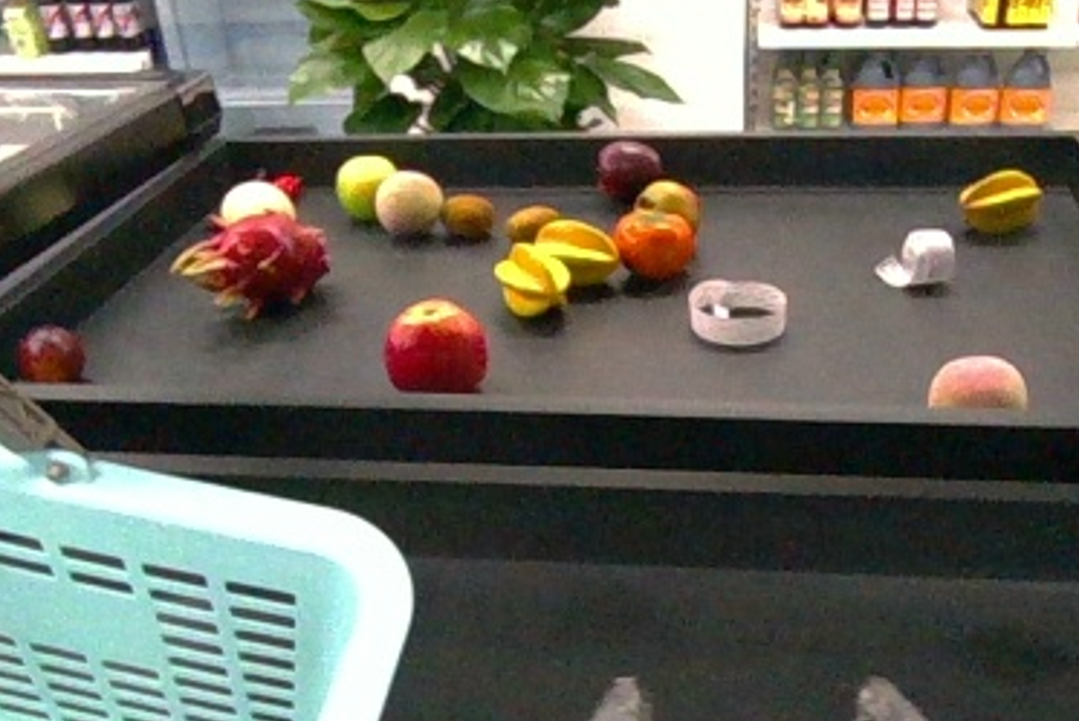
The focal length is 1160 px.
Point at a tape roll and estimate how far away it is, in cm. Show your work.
Pixel: (741, 308)
Opposite edges: (689, 314), (785, 314)
Apparent size = 785 - 689 = 96 px
Real size ≈ 9.6 cm
Depth = focal length * real size / apparent size = 1160 * 9.6 / 96 = 116.0 cm
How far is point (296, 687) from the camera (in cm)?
45.6
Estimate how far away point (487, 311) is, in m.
1.22
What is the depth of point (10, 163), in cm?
126.0
